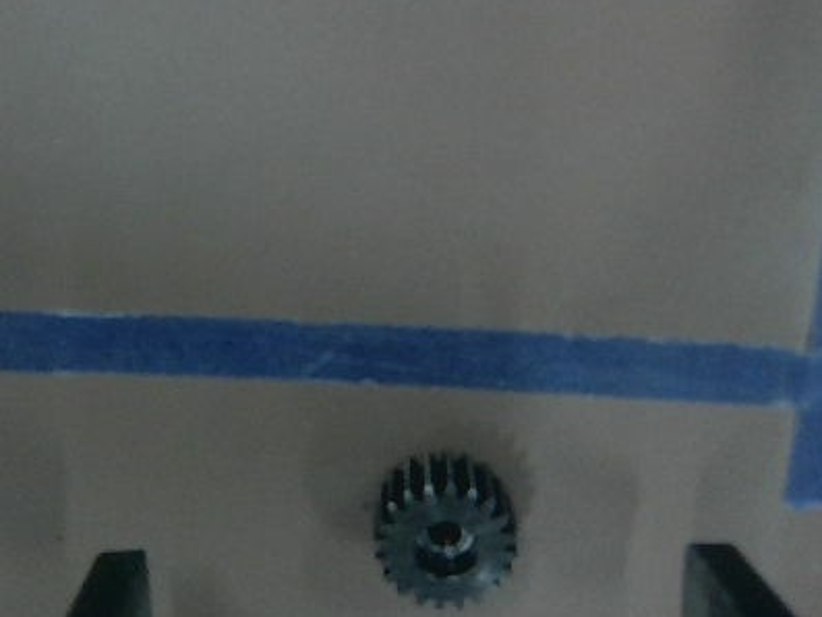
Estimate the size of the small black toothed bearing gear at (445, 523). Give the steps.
True size ~ 2.2 cm
Endpoints: (445, 454), (445, 603)
Size in pixels = 603 - 454 = 149 px
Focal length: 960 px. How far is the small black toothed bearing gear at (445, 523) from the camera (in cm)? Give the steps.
Distance = focal length * true size / size in pixels = 960 * 2.2 / 149 = 14.2 cm
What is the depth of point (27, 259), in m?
0.149
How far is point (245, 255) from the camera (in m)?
0.147
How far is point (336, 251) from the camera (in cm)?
14.6
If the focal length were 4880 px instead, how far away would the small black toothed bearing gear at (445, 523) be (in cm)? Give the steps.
Distance = focal length * true size / size in pixels = 4880 * 2.2 / 149 = 72.1 cm
